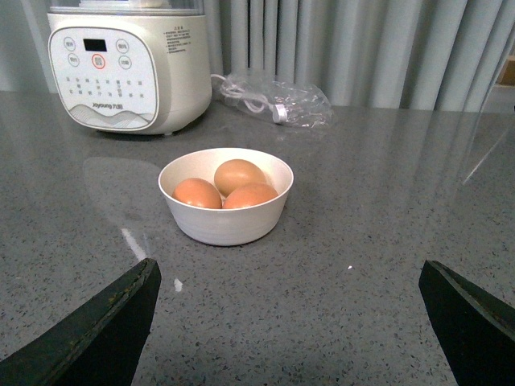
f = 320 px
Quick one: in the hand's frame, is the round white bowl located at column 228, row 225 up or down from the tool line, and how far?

2.9 in down.

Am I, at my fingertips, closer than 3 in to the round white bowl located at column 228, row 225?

No.

